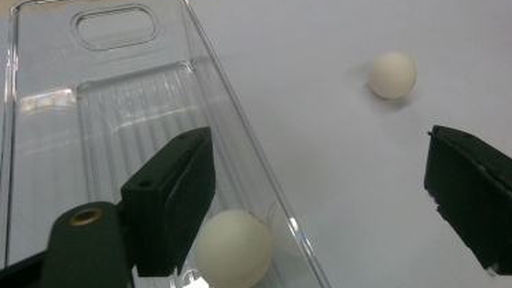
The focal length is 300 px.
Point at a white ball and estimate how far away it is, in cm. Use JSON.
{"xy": [393, 70], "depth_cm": 24.0}
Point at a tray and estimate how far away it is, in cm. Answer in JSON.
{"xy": [118, 82], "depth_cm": 24.7}
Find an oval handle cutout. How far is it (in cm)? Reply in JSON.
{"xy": [118, 26], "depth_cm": 23.7}
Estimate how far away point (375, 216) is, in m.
0.20
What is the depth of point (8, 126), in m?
0.21
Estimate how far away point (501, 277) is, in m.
0.18
